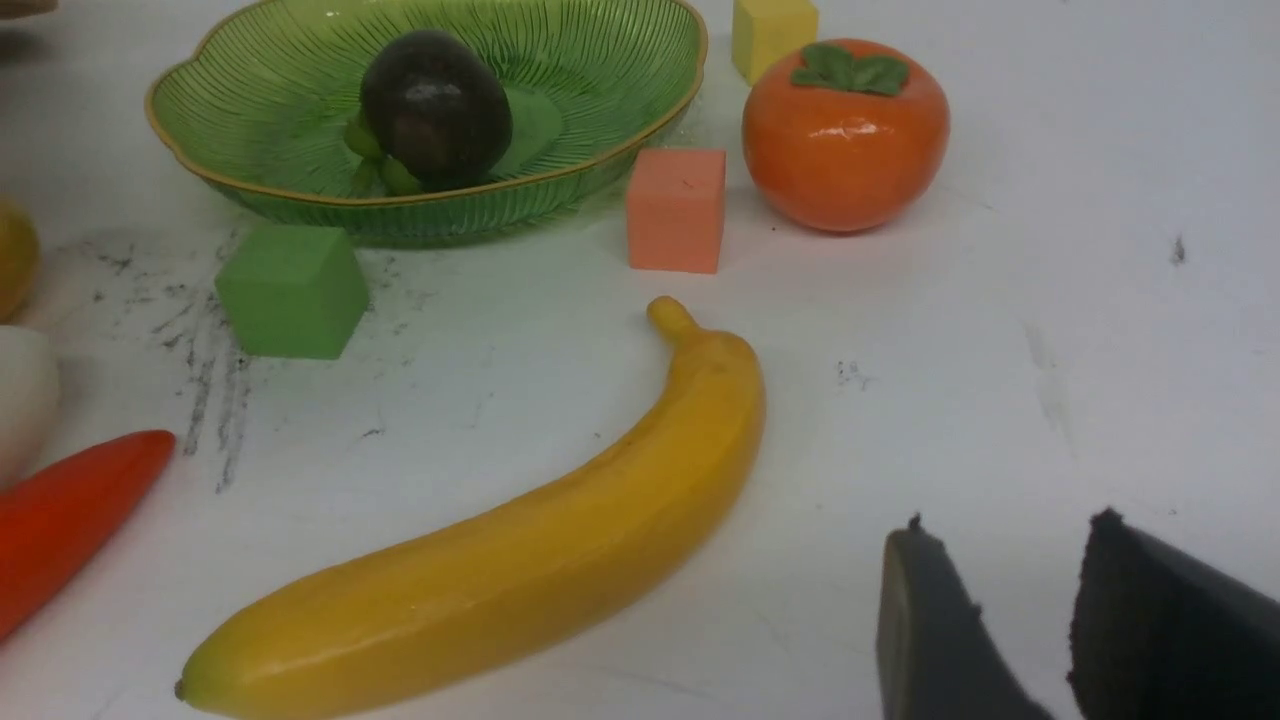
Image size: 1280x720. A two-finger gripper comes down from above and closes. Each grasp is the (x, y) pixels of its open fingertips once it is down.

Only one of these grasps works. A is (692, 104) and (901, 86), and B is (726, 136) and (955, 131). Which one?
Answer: B

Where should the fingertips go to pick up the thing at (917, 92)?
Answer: [[729, 149], [954, 136]]

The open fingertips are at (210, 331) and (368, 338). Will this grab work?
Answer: Yes

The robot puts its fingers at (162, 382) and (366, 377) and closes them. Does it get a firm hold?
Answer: No

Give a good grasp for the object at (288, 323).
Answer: [[224, 318], [380, 306]]

